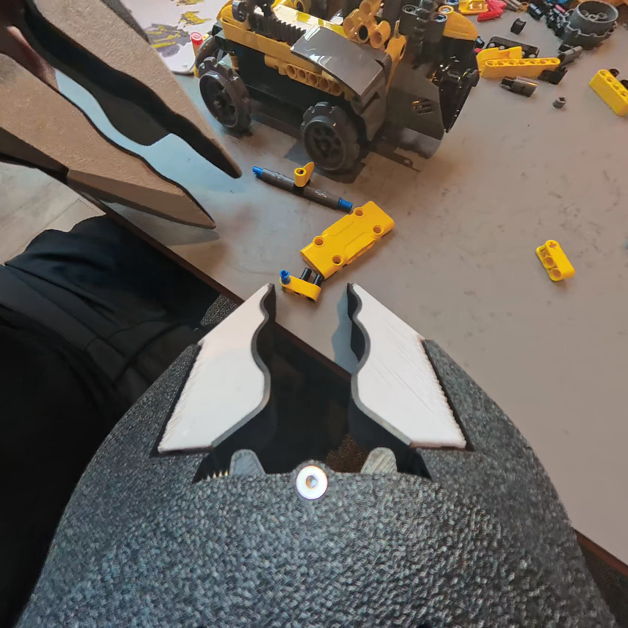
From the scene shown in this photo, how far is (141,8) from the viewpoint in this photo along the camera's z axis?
0.242 m

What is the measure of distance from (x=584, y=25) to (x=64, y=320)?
1.637 feet

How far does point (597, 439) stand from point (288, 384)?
156 mm

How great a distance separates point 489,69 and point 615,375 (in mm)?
232

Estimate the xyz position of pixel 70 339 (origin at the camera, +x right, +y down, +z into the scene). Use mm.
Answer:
(-214, 23, 231)

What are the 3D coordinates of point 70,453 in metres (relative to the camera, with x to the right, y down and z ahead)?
(-0.148, 0.085, 0.160)

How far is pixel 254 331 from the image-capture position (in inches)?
3.87

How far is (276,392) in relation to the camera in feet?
0.527

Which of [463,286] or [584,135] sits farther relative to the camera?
[584,135]

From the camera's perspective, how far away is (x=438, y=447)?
2.46 inches

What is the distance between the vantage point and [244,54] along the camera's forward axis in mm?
171

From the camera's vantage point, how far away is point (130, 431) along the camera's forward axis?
0.065 m

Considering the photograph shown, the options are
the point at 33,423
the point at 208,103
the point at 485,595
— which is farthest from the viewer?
the point at 208,103

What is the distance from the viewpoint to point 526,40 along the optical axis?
0.223 m

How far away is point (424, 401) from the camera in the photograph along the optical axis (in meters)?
0.073

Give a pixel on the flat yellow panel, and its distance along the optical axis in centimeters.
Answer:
(346,239), 15.7 centimeters

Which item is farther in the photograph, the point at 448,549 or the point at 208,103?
the point at 208,103

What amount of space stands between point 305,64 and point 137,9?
222mm
